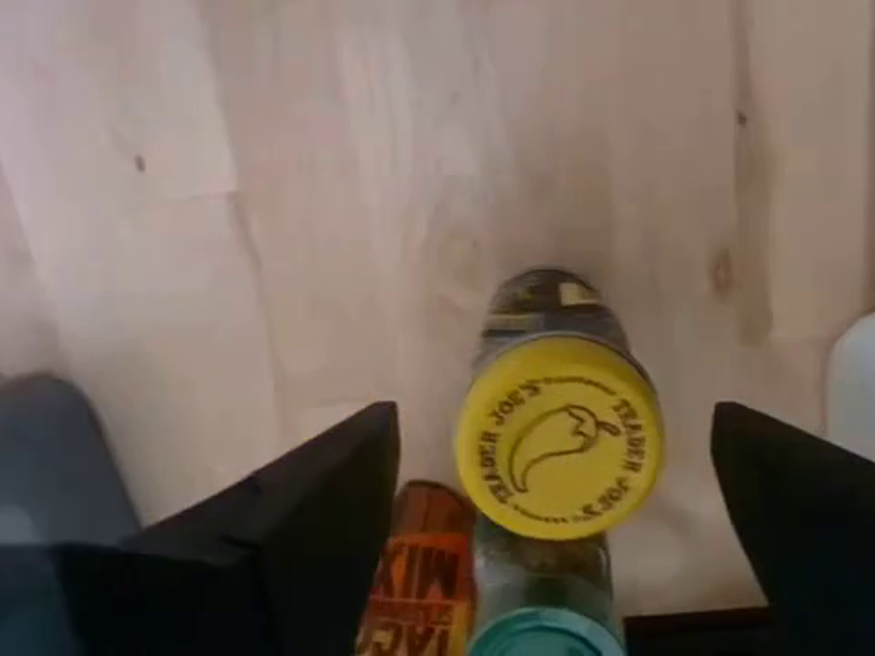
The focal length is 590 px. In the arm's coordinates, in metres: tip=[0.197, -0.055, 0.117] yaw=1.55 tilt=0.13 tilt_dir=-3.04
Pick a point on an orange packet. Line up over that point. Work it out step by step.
Orange packet: pixel (432, 556)
Going straight down, the gripper lands at: (549, 402)
Error right in the picture ≈ -0.037 m
Error up in the picture ≈ -0.085 m
Picture right, in the arm's axes = (cos(yaw), sin(yaw)) = (cos(1.55), sin(1.55)) = (0.021, 1.000)
Picture up, in the arm's axes = (-sin(yaw), cos(yaw)) = (-1.000, 0.021)
Move = error right × picture right + error up × picture up = -0.037 × (0.021, 1.000) + (-0.085) × (-1.000, 0.021) = (0.084, -0.039) m
New position = tip + move = (0.197, -0.055) + (0.084, -0.039) = (0.281, -0.094) m
Distance to move = √(0.084² + (-0.039)²) = 0.093 m
Already lined up (within 0.02 m)? 0.093 ≥ 0.02, so no
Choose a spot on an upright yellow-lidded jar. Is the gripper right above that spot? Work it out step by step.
Upright yellow-lidded jar: pixel (558, 438)
Going straight down, the gripper lands at: (549, 402)
Error right in the picture ≈ 0.002 m
Error up in the picture ≈ -0.009 m
Picture right, in the arm's axes = (cos(yaw), sin(yaw)) = (cos(1.55), sin(1.55)) = (0.021, 1.000)
Picture up, in the arm's axes = (-sin(yaw), cos(yaw)) = (-1.000, 0.021)
Move = error right × picture right + error up × picture up = 0.002 × (0.021, 1.000) + (-0.009) × (-1.000, 0.021) = (0.009, 0.002) m
New position = tip + move = (0.197, -0.055) + (0.009, 0.002) = (0.206, -0.053) m
Distance to move = √(0.009² + 0.002²) = 0.009 m
Lined up (within 0.02 m)? 0.009 < 0.02, so yes
